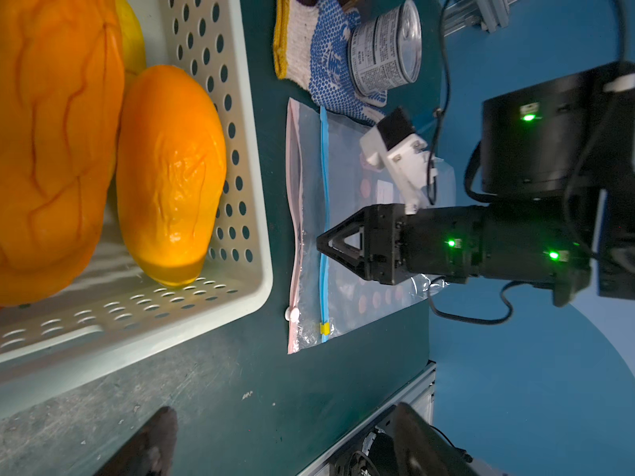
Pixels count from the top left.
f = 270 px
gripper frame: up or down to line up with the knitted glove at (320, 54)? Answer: Up
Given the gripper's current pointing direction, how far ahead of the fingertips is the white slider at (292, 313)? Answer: About 17.4cm
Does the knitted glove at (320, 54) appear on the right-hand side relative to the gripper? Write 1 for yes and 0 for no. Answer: 1
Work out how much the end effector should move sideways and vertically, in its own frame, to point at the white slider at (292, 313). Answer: 1.0cm right, then 9.6cm down
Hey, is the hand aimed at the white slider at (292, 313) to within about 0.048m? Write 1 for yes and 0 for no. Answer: 0
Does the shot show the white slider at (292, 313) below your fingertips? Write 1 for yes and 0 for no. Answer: 0
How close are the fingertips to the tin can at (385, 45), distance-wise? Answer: About 34.4cm
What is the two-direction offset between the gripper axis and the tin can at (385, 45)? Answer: 10.9cm right, then 15.0cm up
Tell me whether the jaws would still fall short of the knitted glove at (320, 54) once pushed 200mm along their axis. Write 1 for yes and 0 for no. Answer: 1
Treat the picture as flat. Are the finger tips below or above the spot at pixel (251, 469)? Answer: Above
